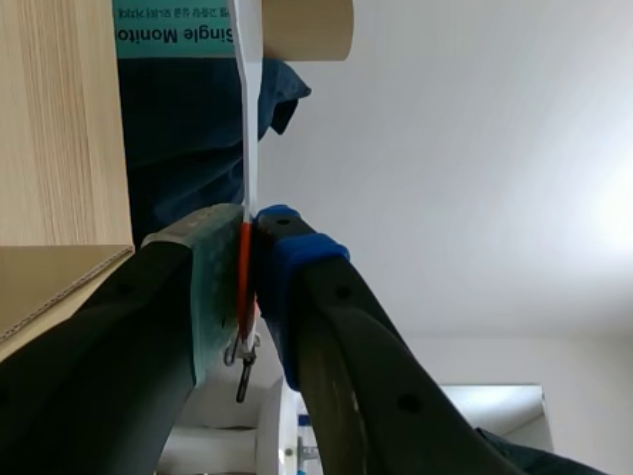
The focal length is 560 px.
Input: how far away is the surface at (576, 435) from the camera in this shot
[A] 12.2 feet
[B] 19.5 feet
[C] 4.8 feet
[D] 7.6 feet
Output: [D] 7.6 feet
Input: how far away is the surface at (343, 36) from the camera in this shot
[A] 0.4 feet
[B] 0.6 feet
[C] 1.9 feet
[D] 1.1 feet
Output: [C] 1.9 feet
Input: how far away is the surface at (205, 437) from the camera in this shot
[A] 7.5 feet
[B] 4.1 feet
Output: [A] 7.5 feet
